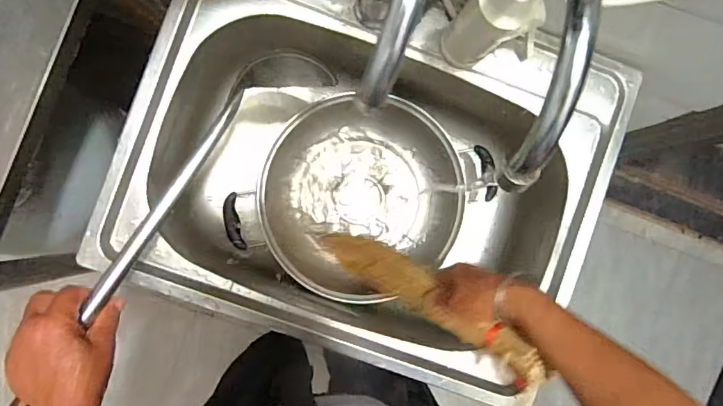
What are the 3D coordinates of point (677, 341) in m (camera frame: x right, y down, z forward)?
(0.856, 0.376, 1.355)

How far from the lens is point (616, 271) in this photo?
1346mm

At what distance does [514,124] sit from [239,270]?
38.4 centimetres

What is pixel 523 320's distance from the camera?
17.37 inches

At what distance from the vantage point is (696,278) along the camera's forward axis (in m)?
1.36

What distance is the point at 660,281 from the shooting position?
1.36 metres

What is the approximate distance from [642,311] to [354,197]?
1039 millimetres

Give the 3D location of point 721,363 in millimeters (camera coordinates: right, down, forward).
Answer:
(977, 436, 1356)

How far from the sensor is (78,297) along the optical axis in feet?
1.44

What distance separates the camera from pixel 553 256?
0.60 m

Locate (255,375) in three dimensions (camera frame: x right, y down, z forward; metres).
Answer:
(-0.197, 0.321, 0.929)

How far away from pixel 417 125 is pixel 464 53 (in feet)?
0.63

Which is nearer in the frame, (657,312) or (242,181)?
(242,181)

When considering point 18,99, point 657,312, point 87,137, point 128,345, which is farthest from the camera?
point 657,312

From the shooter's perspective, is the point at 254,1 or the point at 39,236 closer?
the point at 254,1

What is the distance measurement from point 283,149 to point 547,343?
434 mm

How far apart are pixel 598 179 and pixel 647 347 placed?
99.9 cm

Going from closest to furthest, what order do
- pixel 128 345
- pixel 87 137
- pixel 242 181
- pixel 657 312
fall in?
pixel 242 181, pixel 87 137, pixel 128 345, pixel 657 312

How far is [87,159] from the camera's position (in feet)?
2.65

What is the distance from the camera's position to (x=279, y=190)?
0.71 meters

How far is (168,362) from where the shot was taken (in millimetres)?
1236

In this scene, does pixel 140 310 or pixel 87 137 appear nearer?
pixel 87 137

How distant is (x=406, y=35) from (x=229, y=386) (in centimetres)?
81.1
